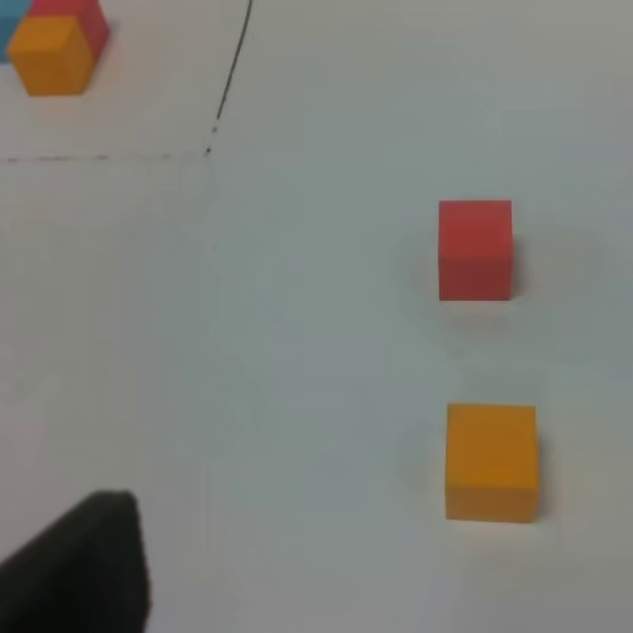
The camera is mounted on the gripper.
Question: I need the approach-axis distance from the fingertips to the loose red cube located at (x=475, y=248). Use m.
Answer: 0.301m more.

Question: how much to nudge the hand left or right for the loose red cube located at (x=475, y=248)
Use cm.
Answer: Close to 4.4cm to the right.

